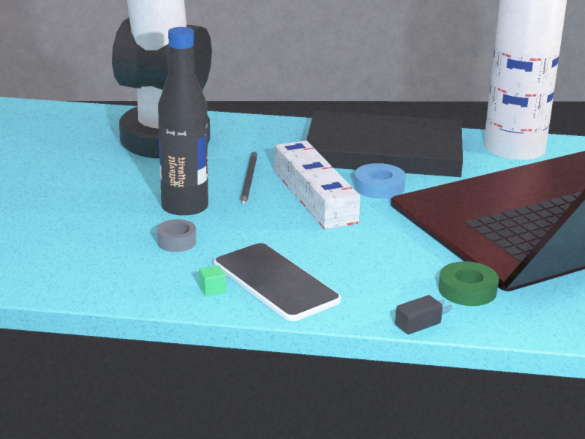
Distance from the bottle at pixel (x=183, y=131) to the box at pixel (x=388, y=142)? Somewhere around 0.33 meters.
What depth would a depth sensor at the camera report for the bottle at pixel (x=183, y=131)? Looks like 1.38 meters.
Tell me how far into the scene the box at pixel (x=388, y=142) sits, measured from the camera. About 1.58 meters.
Say which is more distant from the camera: the block at pixel (x=212, y=280) or the point at (x=518, y=203). the point at (x=518, y=203)
